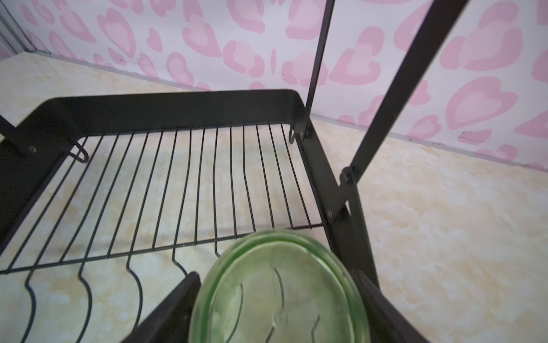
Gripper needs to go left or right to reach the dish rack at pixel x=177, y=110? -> left
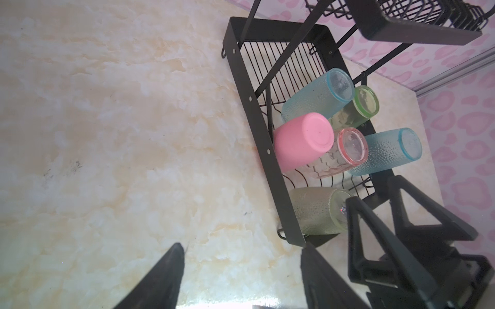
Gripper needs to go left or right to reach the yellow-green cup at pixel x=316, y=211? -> right
